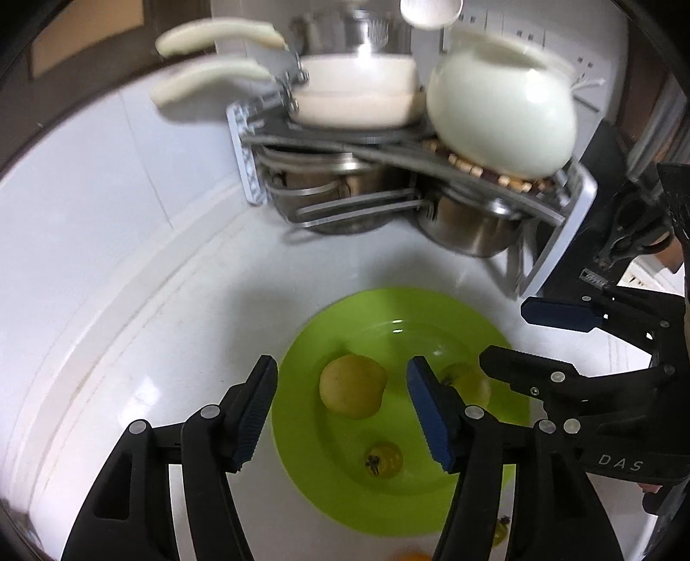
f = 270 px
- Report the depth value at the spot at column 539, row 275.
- roughly 21.1 cm
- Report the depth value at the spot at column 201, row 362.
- roughly 22.8 cm
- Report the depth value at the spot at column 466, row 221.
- roughly 26.9 cm
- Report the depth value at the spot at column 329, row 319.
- roughly 23.5 cm
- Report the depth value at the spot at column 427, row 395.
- roughly 9.0 cm
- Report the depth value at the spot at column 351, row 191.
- roughly 27.1 cm
